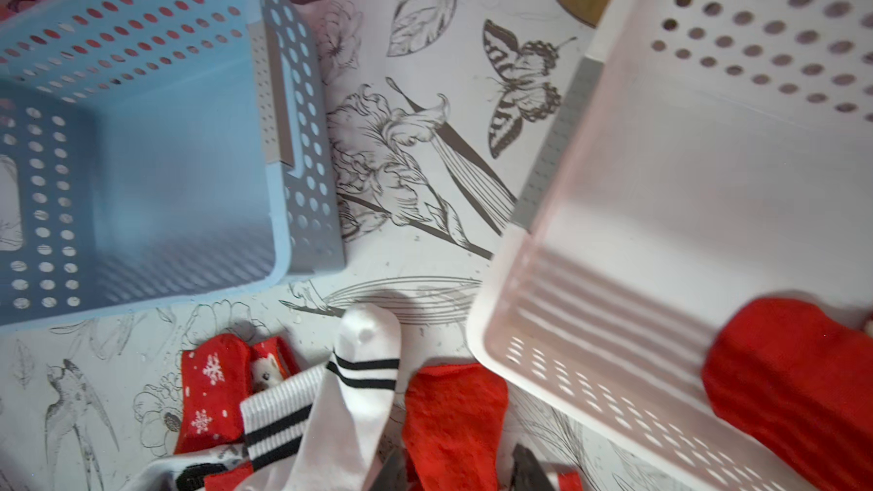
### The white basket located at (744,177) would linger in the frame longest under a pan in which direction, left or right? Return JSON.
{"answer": "right"}

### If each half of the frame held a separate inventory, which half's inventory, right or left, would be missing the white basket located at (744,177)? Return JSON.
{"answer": "left"}

